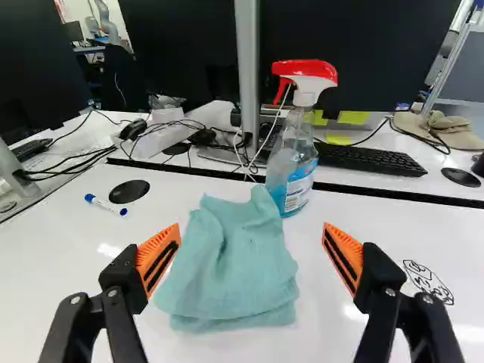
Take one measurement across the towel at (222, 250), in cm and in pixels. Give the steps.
Physical size ≈ 22.1 cm
Edge pixels: (218, 198), (229, 329)
Size in the image = sqrt((229 - 218)^2 + (329 - 198)^2) = 131 px
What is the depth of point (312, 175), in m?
0.35
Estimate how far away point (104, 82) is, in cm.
290.3
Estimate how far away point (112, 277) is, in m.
0.10
